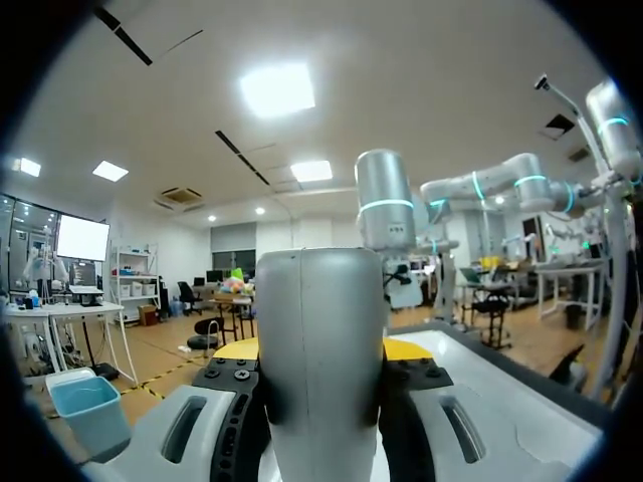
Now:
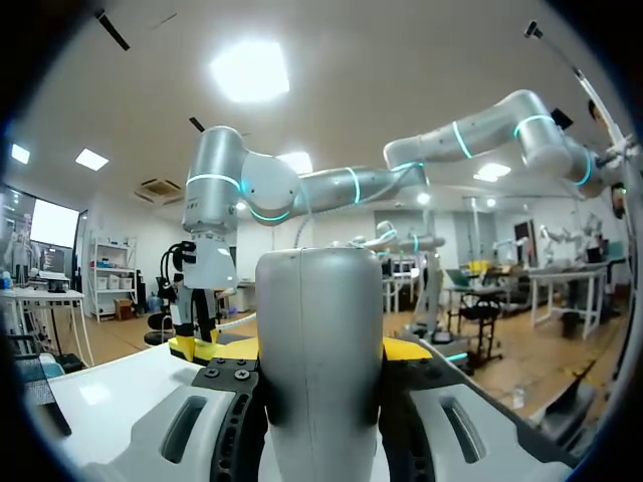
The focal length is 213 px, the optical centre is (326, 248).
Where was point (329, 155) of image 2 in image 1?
[348, 161]
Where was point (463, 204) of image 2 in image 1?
[473, 202]
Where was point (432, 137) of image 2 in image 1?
[457, 182]
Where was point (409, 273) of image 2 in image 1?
[423, 270]
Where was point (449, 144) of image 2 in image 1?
[470, 189]
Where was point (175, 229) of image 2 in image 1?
[194, 234]
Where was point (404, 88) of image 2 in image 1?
[419, 102]
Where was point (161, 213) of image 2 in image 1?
[181, 220]
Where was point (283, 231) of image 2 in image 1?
[302, 232]
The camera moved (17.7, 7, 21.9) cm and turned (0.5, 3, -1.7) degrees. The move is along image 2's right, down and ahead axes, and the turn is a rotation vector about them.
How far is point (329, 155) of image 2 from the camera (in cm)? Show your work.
Match in image 1: (348, 161)
Lens distortion: too large to triangulate
Depth ≈ 288.8 cm
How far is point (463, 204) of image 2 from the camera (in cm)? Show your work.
Match in image 1: (473, 202)
Lens distortion: too large to triangulate
Depth ≈ 429.8 cm
